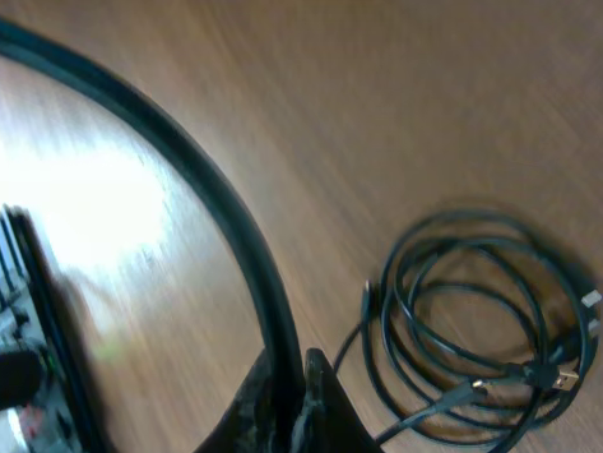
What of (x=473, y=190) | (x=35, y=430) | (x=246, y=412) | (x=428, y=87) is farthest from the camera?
(x=35, y=430)

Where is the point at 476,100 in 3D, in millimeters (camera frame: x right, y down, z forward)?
(142, -103, 339)

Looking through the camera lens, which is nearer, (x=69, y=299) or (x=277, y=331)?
(x=277, y=331)

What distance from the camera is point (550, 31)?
0.327 metres

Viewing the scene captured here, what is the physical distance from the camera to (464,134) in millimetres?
338

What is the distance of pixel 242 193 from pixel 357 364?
0.187 meters

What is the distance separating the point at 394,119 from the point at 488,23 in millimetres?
107

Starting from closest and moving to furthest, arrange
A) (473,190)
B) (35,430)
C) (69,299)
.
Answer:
(473,190)
(35,430)
(69,299)

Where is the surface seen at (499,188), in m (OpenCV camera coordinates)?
(0.153, -0.030, 0.324)

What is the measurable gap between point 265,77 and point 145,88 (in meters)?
0.149

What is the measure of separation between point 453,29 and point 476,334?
25.2 cm

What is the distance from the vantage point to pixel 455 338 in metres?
0.320

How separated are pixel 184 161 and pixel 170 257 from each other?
1.188ft

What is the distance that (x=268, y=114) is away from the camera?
402 millimetres

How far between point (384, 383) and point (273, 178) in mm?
204

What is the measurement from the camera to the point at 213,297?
396mm

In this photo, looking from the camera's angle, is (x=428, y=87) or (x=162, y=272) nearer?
(x=428, y=87)

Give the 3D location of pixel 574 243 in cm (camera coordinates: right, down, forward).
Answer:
(19.7, 1.2, 30.2)

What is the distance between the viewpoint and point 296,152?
1.269ft

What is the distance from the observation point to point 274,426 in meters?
0.063

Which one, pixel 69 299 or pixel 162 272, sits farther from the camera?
pixel 69 299

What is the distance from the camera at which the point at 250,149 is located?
404mm

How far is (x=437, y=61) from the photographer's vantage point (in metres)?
0.353
